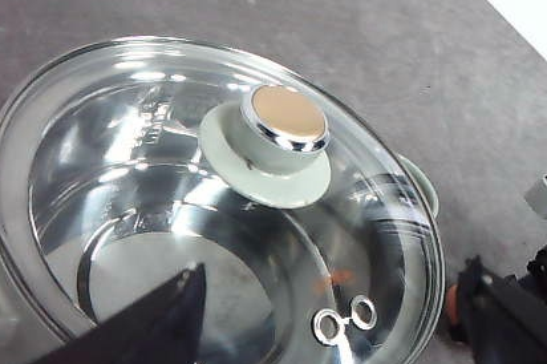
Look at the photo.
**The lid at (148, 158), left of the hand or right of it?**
left

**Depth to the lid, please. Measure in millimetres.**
375

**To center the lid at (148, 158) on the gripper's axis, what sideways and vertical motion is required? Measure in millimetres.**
left 116 and down 59

